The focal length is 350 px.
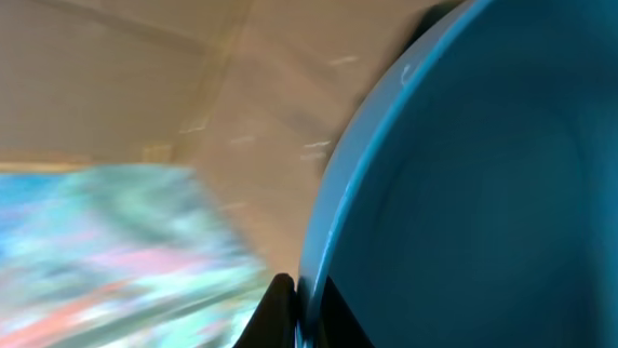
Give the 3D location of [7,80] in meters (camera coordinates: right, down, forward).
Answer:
(-0.332, -0.103, 0.374)

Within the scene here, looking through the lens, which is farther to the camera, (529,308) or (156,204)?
(156,204)

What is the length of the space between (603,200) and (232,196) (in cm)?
42.8

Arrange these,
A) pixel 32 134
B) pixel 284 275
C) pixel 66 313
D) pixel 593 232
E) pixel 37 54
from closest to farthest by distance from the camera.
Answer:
pixel 284 275 < pixel 593 232 < pixel 37 54 < pixel 32 134 < pixel 66 313

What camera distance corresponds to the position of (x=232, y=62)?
51.0 centimetres

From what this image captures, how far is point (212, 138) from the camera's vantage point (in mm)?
543

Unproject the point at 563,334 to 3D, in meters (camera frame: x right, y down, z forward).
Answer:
(0.120, 0.075, 0.167)

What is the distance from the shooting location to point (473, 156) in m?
0.140

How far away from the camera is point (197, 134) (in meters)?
0.570

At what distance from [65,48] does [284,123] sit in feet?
0.874

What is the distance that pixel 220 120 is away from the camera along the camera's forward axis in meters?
0.528

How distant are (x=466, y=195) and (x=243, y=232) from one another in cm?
39.2

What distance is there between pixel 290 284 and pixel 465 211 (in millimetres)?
93

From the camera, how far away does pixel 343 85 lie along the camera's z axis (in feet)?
1.264

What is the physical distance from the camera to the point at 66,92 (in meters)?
0.420

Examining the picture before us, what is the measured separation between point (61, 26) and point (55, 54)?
1.32 inches

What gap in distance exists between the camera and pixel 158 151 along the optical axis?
56.4 centimetres

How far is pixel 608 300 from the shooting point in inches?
6.60

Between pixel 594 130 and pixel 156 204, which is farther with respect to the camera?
pixel 156 204

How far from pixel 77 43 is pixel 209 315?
33.78 inches

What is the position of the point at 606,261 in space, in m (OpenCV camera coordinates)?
(0.140, 0.041, 0.167)

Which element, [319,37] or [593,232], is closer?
[593,232]

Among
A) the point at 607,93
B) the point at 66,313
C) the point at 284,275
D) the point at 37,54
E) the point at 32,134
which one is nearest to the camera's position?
the point at 284,275
